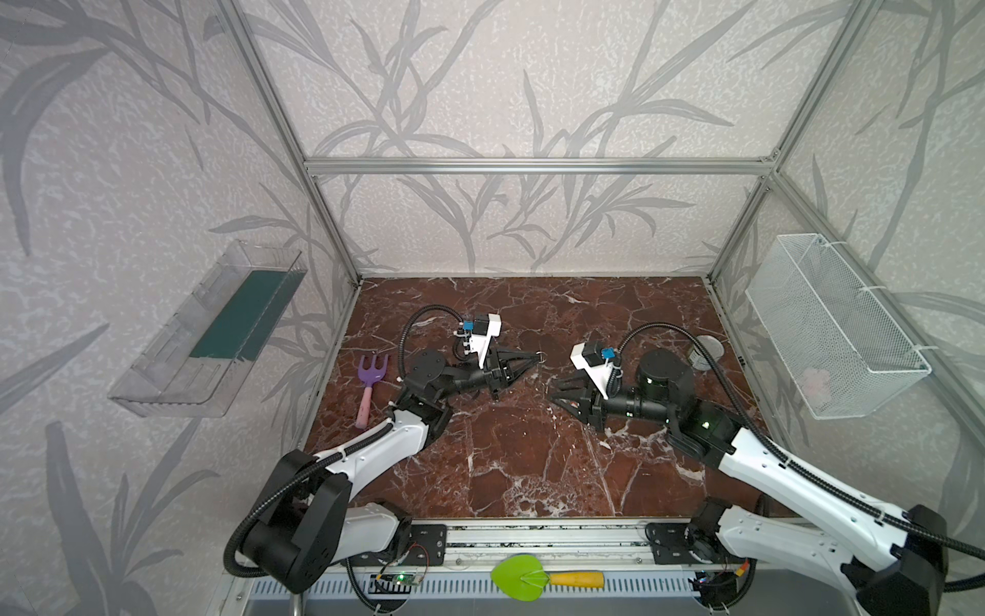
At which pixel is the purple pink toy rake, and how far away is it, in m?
(369, 377), 0.990 m
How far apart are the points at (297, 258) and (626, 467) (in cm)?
83.8
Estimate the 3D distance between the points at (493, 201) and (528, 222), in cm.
12.3
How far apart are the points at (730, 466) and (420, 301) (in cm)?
92.6
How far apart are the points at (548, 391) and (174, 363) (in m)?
0.749
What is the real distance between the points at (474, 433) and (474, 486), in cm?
11.8
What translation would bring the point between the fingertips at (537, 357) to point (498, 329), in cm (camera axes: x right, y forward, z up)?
-7.0, -5.4, 5.4
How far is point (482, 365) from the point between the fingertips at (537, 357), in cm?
10.6
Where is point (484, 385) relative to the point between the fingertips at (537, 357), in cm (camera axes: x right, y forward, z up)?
-9.6, -2.3, -4.7
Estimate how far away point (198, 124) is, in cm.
67.5
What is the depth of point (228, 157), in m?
0.741
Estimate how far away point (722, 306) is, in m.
1.221
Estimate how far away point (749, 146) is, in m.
0.952
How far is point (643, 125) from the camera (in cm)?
91.4
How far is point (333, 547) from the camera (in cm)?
45.1
